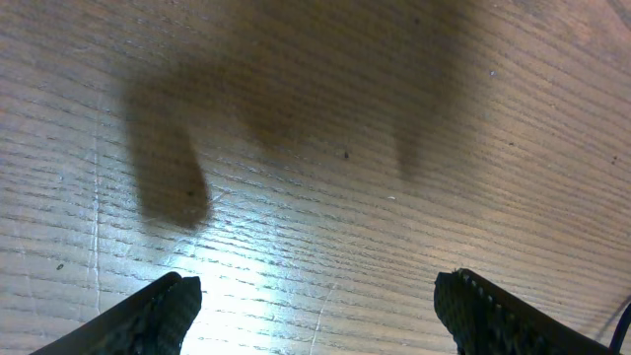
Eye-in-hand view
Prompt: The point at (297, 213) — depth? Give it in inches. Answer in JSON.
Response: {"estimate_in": 4.7}

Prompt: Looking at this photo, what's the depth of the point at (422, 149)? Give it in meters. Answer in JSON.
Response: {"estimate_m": 0.125}

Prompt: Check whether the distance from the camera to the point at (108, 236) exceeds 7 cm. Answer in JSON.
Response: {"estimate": true}

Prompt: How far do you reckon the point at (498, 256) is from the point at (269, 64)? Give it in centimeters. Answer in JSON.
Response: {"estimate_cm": 13.6}

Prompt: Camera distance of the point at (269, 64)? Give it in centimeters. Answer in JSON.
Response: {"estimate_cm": 10.3}

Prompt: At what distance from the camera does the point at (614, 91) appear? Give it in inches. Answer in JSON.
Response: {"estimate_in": 5.5}

